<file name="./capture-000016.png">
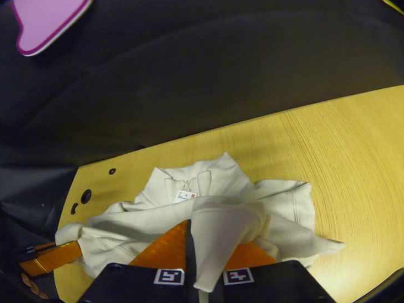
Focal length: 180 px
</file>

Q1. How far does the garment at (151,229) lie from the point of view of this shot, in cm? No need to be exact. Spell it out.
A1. twenty-three centimetres

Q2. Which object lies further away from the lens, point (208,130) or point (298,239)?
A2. point (208,130)

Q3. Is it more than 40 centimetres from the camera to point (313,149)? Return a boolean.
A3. false

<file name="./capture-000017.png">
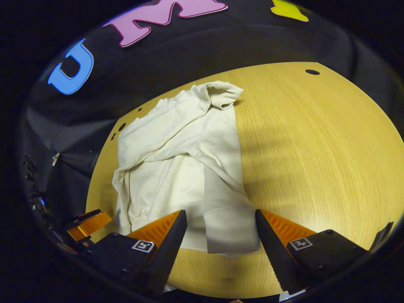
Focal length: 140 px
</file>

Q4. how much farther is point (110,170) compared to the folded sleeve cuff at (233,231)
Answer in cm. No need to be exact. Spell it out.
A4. twenty-nine centimetres

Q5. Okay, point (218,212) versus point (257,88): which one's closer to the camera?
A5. point (218,212)

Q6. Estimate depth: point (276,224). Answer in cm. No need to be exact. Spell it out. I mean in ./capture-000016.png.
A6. twenty centimetres

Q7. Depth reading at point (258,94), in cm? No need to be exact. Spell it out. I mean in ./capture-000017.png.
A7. twenty-nine centimetres

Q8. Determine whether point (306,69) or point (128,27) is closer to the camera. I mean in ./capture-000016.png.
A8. point (128,27)

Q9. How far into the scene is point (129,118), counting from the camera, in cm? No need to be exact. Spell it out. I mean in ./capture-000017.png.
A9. fifty-nine centimetres

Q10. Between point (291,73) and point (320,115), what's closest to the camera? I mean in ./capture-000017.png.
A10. point (320,115)

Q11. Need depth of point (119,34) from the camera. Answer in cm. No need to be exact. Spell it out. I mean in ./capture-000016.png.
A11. fourteen centimetres

